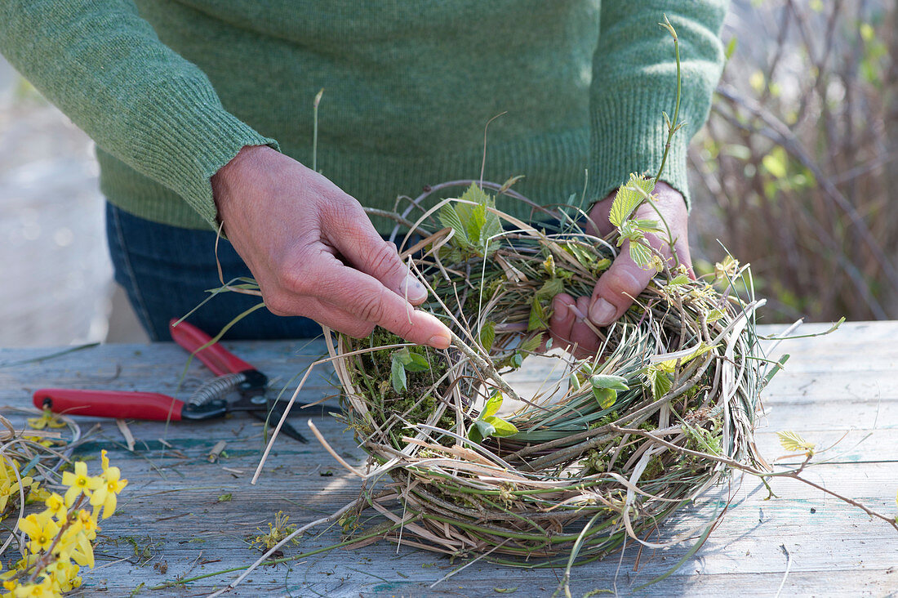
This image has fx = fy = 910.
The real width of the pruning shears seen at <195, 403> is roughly 61 millimetres.
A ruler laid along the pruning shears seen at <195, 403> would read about 190 millimetres.
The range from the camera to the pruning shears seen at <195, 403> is 563 millimetres.
